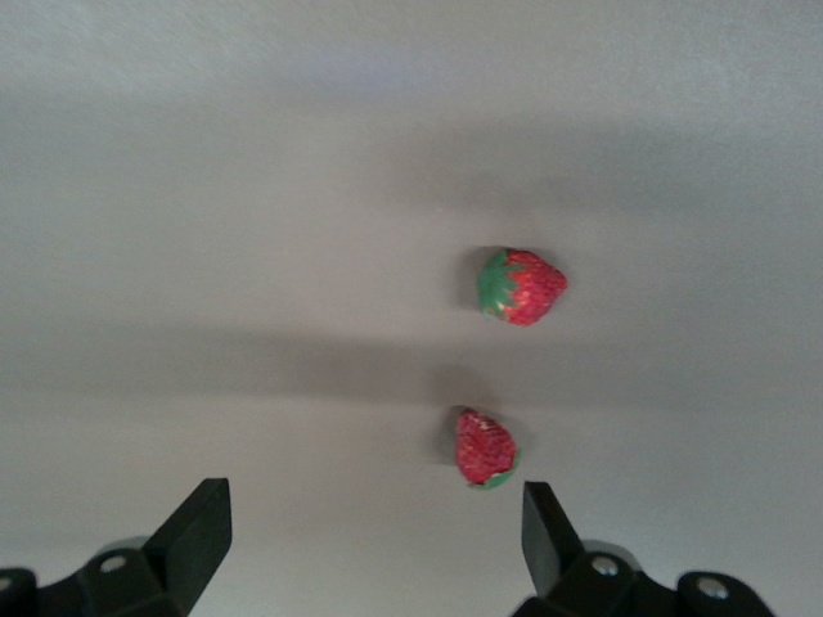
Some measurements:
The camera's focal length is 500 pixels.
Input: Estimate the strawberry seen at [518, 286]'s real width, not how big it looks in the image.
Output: about 0.030 m
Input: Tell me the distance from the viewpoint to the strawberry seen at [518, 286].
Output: about 0.192 m
